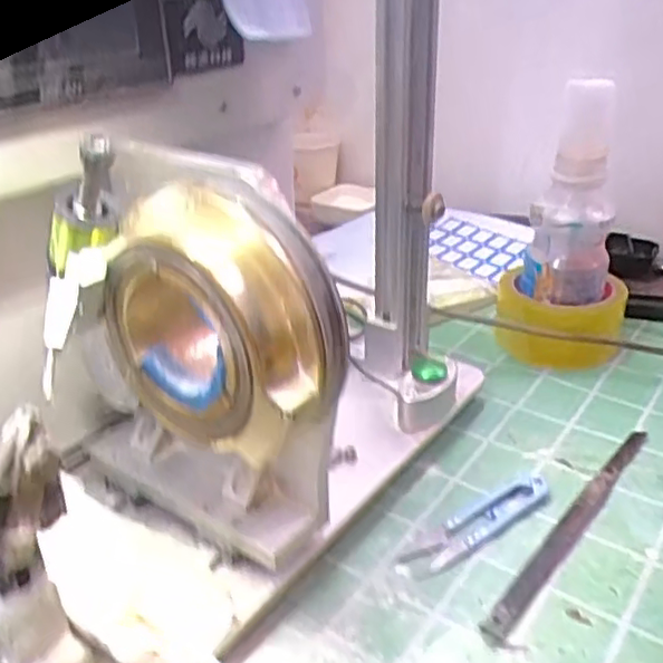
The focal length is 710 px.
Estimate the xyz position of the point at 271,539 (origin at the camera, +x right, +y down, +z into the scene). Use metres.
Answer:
(-0.029, 0.100, 0.341)

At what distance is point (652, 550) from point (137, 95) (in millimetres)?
363

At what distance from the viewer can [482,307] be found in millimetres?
635

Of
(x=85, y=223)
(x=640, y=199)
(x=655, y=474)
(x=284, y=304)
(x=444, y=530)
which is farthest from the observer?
(x=640, y=199)

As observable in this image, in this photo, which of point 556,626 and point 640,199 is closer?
point 556,626

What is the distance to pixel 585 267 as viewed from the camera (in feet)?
1.789

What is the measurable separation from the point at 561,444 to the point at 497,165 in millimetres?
687

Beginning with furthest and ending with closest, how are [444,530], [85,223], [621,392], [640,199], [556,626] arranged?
[640,199] → [621,392] → [444,530] → [556,626] → [85,223]

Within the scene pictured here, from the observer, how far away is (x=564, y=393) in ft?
1.693

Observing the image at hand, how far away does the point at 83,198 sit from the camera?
0.304m

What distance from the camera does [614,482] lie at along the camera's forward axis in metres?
0.426

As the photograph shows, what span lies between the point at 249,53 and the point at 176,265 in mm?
202

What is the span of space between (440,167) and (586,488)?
730 millimetres

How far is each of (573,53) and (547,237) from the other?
0.346 metres

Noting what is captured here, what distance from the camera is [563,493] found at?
42.7 centimetres

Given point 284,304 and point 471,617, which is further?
point 471,617

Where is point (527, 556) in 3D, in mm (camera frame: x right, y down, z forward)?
(107, 123, 386)

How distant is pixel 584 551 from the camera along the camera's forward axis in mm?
380

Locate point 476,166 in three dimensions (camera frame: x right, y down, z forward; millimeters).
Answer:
(217, -247, 1065)

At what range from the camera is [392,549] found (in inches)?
15.27

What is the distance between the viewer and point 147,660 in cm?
28.7

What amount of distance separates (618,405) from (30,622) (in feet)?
1.306

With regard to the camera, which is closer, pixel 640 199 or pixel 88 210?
pixel 88 210
